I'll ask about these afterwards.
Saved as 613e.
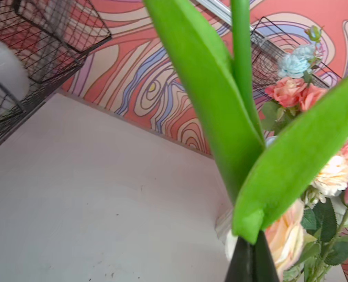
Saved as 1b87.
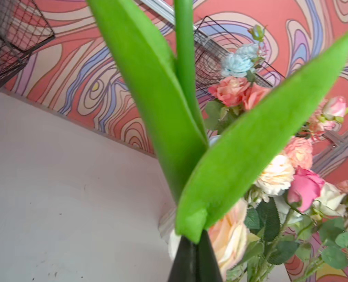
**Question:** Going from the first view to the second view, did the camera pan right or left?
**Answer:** right

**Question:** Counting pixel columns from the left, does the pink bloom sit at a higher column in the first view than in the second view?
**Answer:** yes

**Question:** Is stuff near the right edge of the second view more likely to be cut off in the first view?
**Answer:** yes

